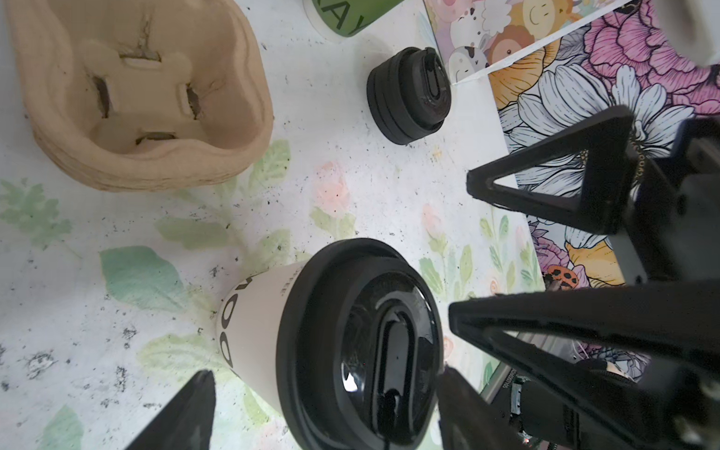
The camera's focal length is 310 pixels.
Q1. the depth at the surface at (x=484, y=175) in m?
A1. Around 0.20 meters.

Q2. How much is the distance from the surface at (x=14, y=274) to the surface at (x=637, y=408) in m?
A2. Around 0.26 meters.

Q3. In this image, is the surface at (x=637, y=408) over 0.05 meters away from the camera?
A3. Yes.

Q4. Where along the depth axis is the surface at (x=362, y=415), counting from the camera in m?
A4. Around 0.11 meters.

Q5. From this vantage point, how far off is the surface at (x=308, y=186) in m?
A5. Around 0.27 meters.

